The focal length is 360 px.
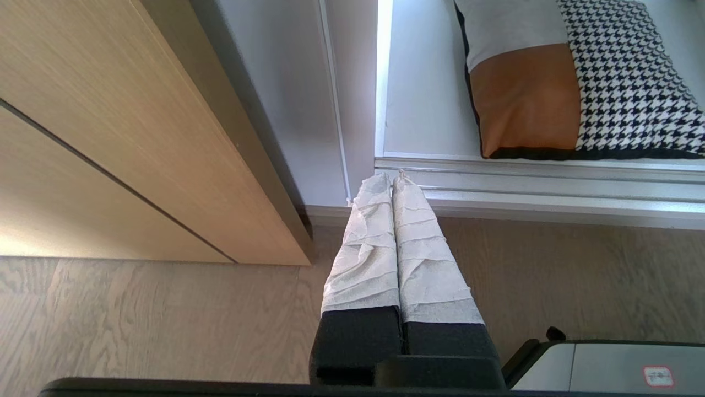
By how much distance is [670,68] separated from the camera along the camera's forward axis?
2.222 feet

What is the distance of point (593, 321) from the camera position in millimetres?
679

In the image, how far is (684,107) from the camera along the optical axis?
2.034 ft

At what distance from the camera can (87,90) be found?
25.2 centimetres

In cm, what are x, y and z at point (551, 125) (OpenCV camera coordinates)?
(36.1, -14.1, 65.0)

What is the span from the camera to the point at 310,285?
718 millimetres

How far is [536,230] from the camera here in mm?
754

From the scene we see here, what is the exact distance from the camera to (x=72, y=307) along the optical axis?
2.347 feet

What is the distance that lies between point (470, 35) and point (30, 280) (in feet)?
3.488

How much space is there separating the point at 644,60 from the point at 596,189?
249 mm

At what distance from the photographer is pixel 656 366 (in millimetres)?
437

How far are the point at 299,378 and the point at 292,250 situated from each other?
0.242 metres

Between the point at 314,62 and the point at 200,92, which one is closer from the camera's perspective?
the point at 200,92

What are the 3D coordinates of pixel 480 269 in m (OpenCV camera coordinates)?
(0.259, 0.134, 0.725)

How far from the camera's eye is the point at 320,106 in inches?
16.77

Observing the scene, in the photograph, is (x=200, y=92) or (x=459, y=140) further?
(x=459, y=140)

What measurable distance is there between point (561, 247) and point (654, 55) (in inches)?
15.69

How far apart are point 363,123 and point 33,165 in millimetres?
361

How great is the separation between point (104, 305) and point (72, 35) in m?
0.673

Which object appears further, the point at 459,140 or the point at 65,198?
the point at 459,140

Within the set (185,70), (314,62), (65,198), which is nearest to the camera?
(185,70)

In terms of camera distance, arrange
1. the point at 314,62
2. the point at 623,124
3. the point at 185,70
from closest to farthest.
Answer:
the point at 185,70 < the point at 314,62 < the point at 623,124

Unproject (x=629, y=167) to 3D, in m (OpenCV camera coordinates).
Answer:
(0.562, -0.072, 0.723)
